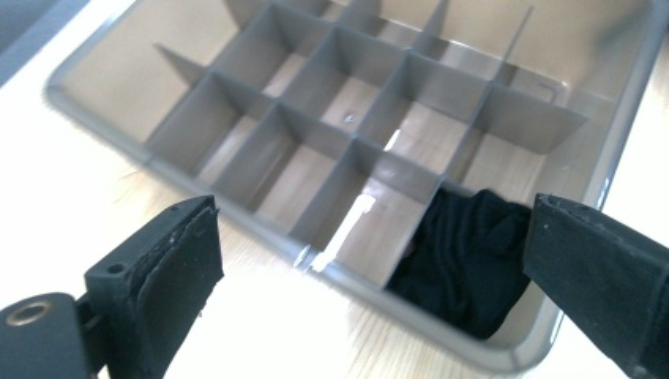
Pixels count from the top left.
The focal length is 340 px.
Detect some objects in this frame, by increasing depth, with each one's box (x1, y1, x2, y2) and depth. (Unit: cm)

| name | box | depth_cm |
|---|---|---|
| black folded cloth | [387, 190, 532, 340] | 17.0 |
| gray plastic organizer box | [47, 0, 669, 373] | 22.5 |

